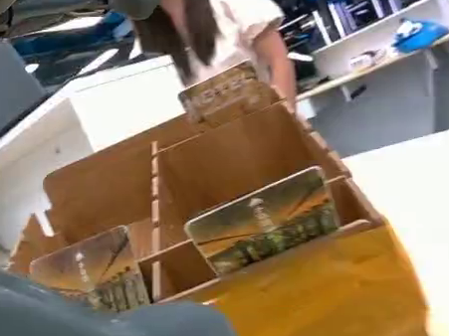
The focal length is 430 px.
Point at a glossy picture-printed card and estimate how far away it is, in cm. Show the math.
Location: (281, 216)
Edge pixels: (200, 250), (330, 196)
Apparent size = √((330 - 200)² + (250 - 196)²) = 141 px
True size ≈ 5.3 cm
Distance from the camera = focal length × true size / apparent size = 430 × 5.3 / 141 = 16.2 cm
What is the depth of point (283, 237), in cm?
16.7
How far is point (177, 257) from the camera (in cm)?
19.8
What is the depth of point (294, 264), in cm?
16.7
